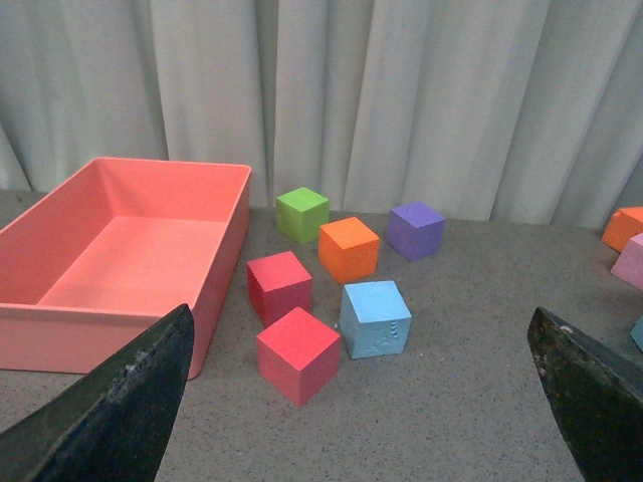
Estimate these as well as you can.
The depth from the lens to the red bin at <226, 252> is 19.0 in.
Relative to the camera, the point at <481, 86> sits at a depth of 23.2 in.
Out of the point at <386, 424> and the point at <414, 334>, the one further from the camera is the point at <414, 334>.
